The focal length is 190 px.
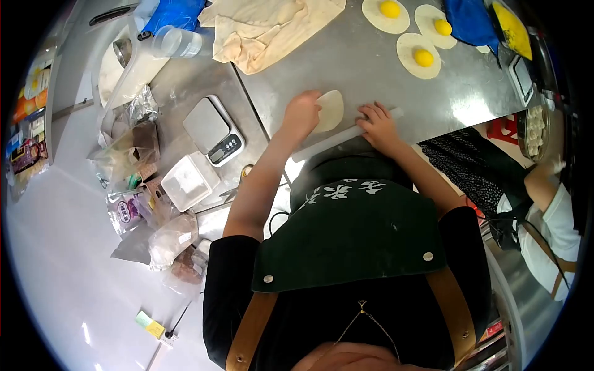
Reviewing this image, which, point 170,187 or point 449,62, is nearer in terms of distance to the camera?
point 449,62

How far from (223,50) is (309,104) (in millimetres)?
304

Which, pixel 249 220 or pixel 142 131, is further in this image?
pixel 142 131

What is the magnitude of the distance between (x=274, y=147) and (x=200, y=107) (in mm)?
303

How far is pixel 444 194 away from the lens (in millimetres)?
306

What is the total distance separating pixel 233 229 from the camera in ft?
1.196

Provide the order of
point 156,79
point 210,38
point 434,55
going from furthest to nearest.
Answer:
point 156,79
point 210,38
point 434,55

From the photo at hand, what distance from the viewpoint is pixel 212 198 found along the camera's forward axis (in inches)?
26.26

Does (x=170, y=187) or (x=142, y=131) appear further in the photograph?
(x=170, y=187)

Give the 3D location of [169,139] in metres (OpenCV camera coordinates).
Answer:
(-0.480, -0.181, 0.592)

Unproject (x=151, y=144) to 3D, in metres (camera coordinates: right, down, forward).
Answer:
(-0.510, -0.154, 0.520)

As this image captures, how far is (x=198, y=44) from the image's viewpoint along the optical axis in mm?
385

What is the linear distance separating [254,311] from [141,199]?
2.169ft

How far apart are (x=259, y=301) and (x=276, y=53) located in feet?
1.686

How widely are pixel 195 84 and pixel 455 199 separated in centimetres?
75.5

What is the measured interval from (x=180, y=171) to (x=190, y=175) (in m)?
0.050

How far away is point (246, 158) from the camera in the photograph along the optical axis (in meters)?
0.559

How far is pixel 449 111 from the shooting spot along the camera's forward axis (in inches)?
14.65

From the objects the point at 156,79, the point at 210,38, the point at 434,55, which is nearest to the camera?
the point at 434,55

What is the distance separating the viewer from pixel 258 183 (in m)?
0.363

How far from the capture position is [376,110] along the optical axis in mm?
396

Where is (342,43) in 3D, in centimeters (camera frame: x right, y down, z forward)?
(11.8, -36.3, 36.5)

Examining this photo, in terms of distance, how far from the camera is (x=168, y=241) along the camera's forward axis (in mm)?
633
